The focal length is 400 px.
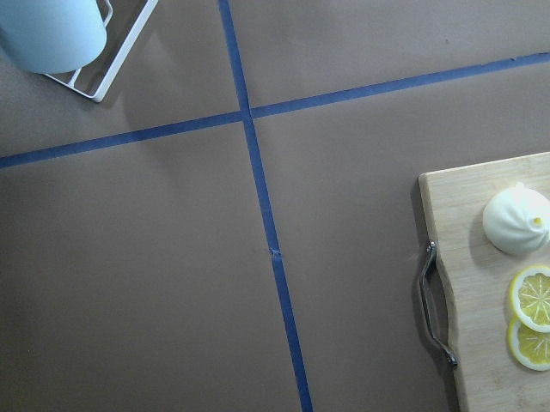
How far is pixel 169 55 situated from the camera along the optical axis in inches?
14.92

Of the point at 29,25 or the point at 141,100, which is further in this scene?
the point at 141,100

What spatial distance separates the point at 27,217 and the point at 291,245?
246 millimetres

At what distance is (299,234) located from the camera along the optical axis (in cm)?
37.6

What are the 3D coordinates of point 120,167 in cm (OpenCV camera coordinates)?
(-14.4, -3.7, 37.3)

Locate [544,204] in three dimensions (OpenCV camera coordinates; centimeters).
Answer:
(22.7, -0.2, 33.5)

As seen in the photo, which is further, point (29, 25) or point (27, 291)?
point (27, 291)

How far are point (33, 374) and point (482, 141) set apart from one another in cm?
47.4

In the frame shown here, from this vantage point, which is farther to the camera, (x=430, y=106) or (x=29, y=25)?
(x=430, y=106)

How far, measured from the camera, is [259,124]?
0.379 metres

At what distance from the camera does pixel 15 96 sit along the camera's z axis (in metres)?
0.372

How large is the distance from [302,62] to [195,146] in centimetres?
13.0

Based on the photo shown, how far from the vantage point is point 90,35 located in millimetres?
276

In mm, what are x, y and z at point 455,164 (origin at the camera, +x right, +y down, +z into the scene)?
(174, -42, 384)

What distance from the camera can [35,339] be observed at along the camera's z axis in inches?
14.28

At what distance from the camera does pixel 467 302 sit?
361mm

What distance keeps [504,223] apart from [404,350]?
14.6cm

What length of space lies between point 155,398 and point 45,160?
0.243 m

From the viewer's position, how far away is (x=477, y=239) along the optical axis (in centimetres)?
36.3

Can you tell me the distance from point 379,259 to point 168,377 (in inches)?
8.82

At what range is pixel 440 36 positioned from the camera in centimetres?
38.9
